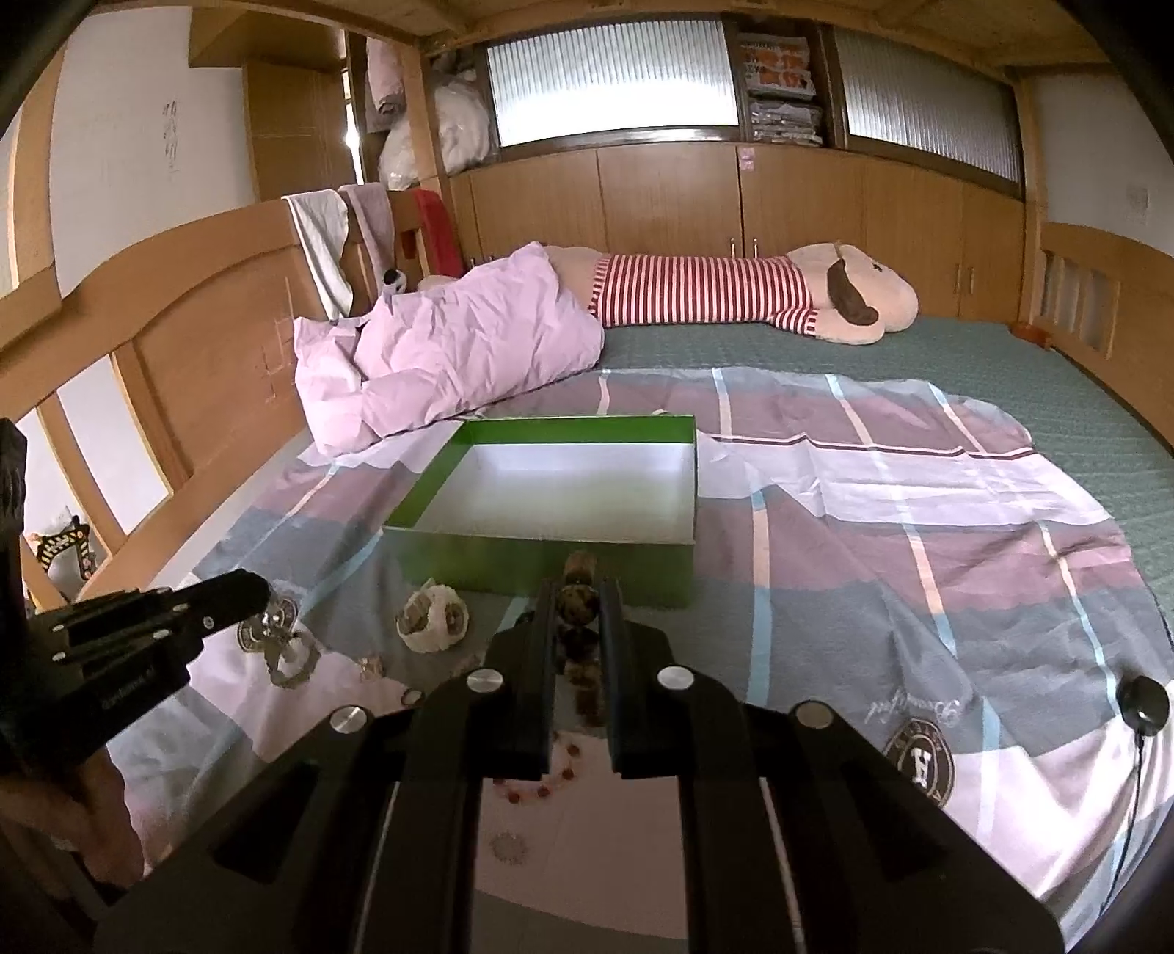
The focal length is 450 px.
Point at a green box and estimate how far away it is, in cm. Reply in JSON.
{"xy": [515, 494], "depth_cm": 51.5}
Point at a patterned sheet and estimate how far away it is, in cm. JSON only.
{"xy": [894, 561], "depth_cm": 34.4}
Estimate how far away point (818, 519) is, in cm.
37.8
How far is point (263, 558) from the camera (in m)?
0.462
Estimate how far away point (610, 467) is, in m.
0.520
